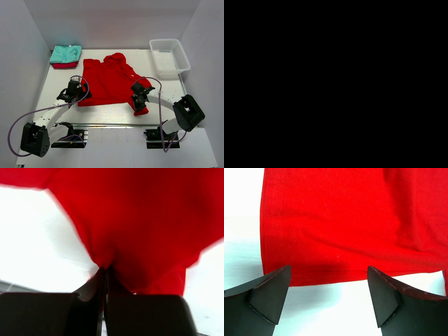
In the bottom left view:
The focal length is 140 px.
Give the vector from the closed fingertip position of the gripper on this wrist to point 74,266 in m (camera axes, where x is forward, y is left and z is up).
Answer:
(0.005, 0.036, 0.002)

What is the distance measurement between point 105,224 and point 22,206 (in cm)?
7.0

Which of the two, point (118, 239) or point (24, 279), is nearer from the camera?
point (118, 239)

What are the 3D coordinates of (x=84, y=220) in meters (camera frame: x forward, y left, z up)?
(0.116, 0.023, 0.028)

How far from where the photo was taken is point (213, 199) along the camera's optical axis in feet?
0.300

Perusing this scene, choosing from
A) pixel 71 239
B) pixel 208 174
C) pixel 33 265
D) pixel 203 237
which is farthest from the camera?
pixel 33 265

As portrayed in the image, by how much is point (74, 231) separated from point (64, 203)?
0.024m

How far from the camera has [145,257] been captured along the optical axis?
0.127 metres

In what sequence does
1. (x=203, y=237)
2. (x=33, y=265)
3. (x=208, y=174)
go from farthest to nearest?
(x=33, y=265) > (x=203, y=237) > (x=208, y=174)

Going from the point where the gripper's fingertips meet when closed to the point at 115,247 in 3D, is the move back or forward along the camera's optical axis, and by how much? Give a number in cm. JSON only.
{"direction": "back", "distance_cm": 2.4}

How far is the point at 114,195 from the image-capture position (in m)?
0.101

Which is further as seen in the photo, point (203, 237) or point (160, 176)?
point (203, 237)

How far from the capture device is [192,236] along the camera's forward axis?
0.360ft

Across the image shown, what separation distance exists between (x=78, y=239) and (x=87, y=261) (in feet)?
0.092

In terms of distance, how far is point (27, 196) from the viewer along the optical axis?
0.346 ft

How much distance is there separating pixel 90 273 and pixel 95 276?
0.166 feet

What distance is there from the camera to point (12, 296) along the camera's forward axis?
0.033 metres

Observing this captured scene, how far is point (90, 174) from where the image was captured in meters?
0.093

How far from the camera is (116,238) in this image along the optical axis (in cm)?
12.0

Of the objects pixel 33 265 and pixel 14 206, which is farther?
pixel 33 265

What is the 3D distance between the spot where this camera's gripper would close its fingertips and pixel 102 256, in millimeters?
21

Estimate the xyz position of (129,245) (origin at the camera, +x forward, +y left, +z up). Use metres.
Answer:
(0.122, -0.016, 0.008)

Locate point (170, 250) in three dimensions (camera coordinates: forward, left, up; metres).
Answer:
(0.118, -0.051, 0.003)

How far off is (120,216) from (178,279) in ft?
0.289

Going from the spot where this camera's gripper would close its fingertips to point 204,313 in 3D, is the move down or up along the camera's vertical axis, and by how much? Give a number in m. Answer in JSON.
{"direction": "down", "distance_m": 0.064}

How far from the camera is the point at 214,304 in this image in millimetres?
165

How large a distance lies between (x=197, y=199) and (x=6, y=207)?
15.0cm
